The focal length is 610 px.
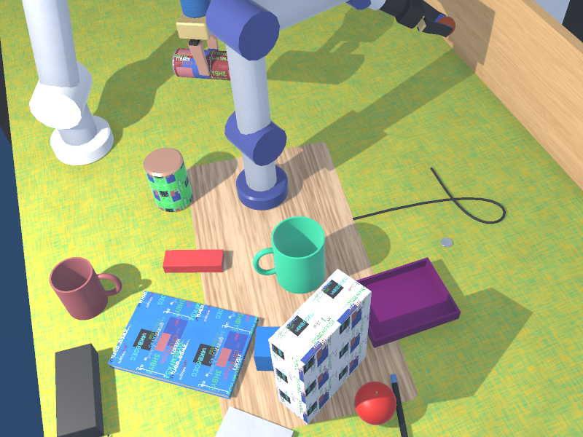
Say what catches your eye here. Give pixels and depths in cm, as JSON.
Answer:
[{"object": "tray", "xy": [407, 301], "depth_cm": 103.6}]

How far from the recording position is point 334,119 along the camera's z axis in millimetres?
1335

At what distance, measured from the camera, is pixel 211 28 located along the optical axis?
918mm

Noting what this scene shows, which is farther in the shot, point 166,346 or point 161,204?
point 161,204

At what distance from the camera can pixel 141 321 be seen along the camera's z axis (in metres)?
1.028

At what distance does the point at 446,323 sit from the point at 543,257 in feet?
0.746

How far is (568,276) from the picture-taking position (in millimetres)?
1054

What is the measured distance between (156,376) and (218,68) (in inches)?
21.96

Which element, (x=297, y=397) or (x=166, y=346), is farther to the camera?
(x=166, y=346)

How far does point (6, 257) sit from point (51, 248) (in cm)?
56.4

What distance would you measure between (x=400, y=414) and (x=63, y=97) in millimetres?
825

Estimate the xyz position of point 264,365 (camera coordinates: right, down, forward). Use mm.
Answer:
(-42, 231, 959)

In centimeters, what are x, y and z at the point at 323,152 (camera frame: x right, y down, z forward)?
(6.6, -13.7, 127.2)

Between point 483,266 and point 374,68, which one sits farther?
point 374,68

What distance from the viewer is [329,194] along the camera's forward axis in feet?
3.937

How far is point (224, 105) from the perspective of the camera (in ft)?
4.533

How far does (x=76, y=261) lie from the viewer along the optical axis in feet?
3.384

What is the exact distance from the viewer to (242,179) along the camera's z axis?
3.901ft
